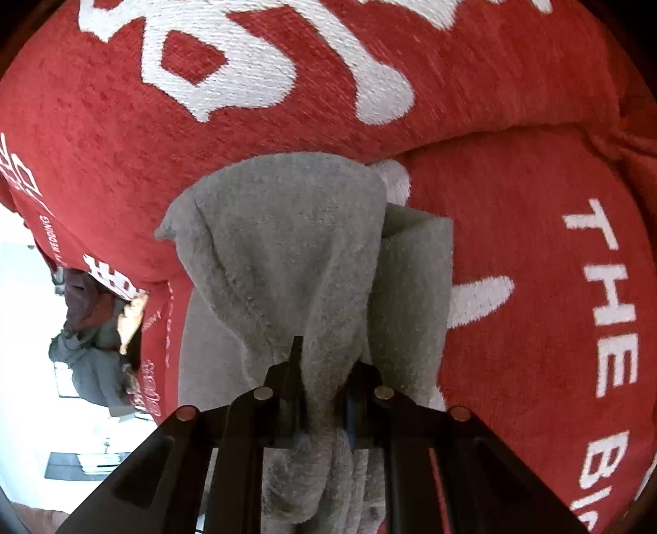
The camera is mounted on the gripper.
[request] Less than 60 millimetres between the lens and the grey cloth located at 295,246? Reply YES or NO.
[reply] NO.
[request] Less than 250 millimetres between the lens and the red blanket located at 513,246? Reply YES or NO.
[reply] YES.
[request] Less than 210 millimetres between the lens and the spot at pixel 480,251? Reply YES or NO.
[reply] YES.
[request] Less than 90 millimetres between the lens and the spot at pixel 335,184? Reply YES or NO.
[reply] NO.
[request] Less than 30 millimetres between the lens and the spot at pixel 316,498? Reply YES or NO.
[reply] NO.
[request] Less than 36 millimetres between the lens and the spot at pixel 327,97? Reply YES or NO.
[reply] NO.
